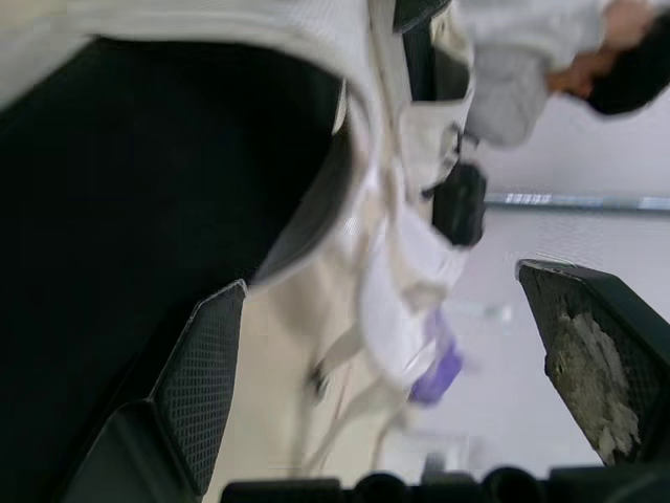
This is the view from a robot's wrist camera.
Query: The surface at (589, 216) vs the surface at (205, 475): is the first one farther from the camera? Yes or no?
Result: Yes
Query: The surface at (560, 385) vs the surface at (291, 410): is the first one farther from the camera? Yes or no?
Result: No
Query: The surface at (571, 267) vs the surface at (307, 420): is the first one farther from the camera? Yes or no?
Result: No
Query: how far away is the surface at (209, 416) from the camera in this shot
Tell me briefly.
Result: Somewhere near 7.7 centimeters.
Query: How far from the surface at (209, 416) is the surface at (307, 420)? Tell me briefly.
Result: They're about 18.8 centimeters apart.
Query: Estimate the real-world distance between the surface at (589, 216) and the surface at (571, 267). Tell me briefly.
Result: Best guess: 106.0 centimeters.
